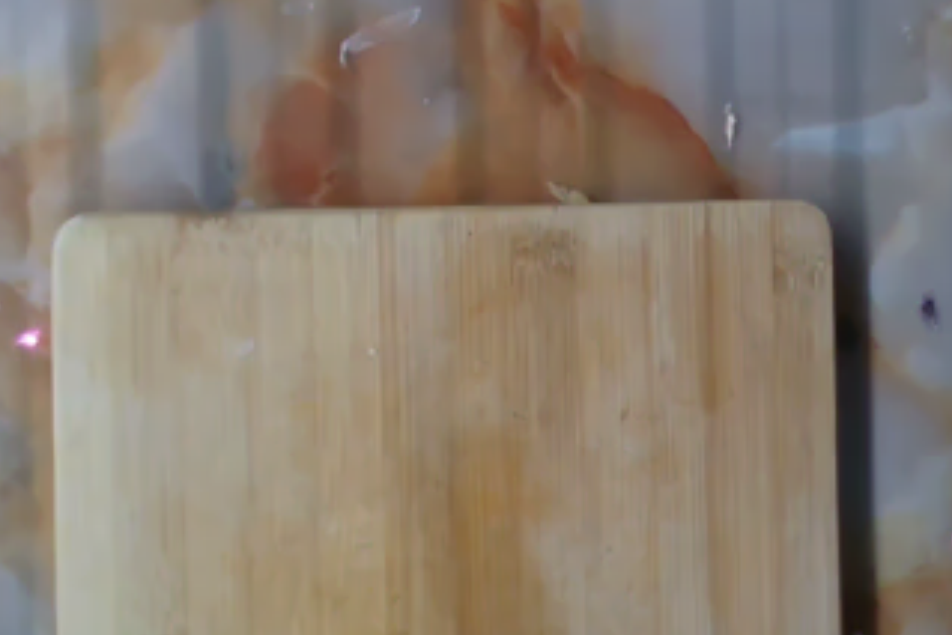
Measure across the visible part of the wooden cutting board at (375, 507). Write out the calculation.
Physical size ≈ 23.3 cm
Edge pixels: (57, 515), (832, 496)
Apparent size = √((832 - 57)² + (515 - 496)²) = 775 px
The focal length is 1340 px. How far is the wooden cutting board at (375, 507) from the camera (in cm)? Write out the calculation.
Depth = focal length · physical size / apparent size = 1340 · 23.3 / 775 = 40.3 cm
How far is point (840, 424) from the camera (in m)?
0.43
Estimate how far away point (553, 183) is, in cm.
42.5
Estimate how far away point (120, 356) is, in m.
0.40
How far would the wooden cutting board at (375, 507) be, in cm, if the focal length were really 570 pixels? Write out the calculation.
Depth = focal length · physical size / apparent size = 570 · 23.3 / 775 = 17.1 cm
